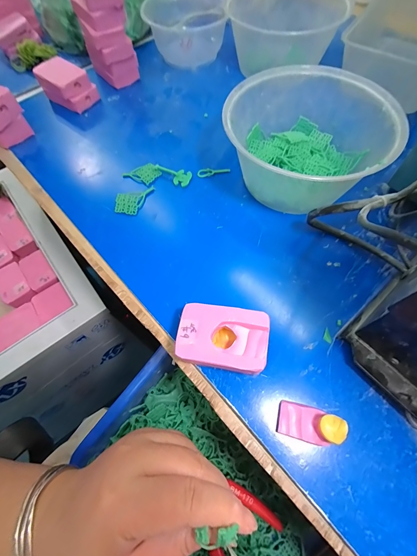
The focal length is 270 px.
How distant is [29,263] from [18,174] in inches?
7.55

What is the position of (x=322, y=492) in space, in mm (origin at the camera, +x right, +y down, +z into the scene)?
(81, 152, 190)

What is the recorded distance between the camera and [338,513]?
0.605ft

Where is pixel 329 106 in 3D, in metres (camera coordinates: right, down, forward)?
(0.139, -0.197, 0.308)

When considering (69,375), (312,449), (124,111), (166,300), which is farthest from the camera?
(69,375)

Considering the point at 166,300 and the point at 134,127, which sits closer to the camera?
the point at 166,300

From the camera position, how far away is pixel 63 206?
31.3 centimetres

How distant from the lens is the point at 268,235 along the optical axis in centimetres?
28.9

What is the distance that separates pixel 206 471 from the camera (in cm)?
15.3

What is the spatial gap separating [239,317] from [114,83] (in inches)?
15.93

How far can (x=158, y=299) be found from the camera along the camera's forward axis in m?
0.262

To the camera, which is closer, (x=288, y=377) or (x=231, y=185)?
(x=288, y=377)

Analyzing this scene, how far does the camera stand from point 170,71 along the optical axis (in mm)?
432

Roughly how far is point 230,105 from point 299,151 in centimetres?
10.0

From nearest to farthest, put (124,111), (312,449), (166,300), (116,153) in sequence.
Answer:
(312,449)
(166,300)
(116,153)
(124,111)

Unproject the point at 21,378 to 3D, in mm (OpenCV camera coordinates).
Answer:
(-288, 155, 412)

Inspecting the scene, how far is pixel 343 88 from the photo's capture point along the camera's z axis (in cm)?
29.1

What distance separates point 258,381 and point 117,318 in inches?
12.85

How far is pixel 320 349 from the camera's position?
9.20 inches

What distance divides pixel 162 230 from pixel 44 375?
0.354m

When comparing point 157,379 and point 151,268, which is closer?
point 151,268

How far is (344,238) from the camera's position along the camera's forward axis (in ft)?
0.905

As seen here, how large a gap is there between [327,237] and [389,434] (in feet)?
0.592
